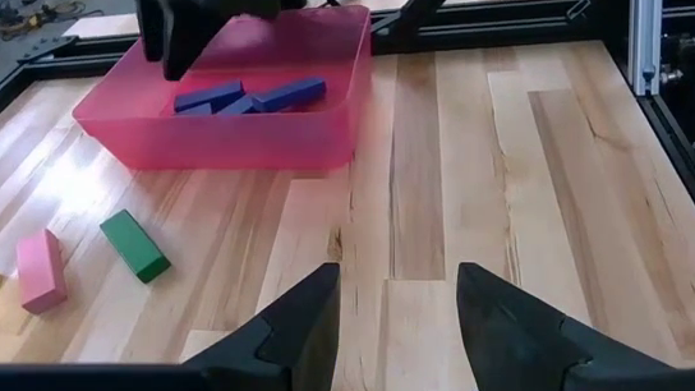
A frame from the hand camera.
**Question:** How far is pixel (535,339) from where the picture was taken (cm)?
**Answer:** The depth is 6.5 cm.

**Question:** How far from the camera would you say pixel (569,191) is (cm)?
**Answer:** About 32.3 cm from the camera.

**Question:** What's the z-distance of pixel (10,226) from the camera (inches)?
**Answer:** Somewhere near 15.6 in.

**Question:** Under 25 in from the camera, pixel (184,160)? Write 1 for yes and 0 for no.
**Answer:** 1

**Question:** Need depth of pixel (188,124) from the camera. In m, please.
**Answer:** Approximately 0.357 m.

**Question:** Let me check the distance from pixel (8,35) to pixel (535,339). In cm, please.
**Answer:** Just about 415.1 cm.

